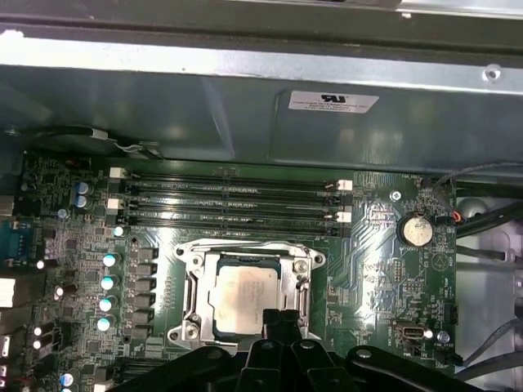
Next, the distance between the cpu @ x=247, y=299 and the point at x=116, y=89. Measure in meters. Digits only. 0.146
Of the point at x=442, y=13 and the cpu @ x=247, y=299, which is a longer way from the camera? cpu @ x=247, y=299
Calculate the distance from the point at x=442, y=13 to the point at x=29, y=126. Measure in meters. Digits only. 0.185
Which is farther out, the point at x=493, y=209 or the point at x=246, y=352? point at x=493, y=209
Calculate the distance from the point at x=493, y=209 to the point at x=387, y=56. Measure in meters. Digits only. 0.218
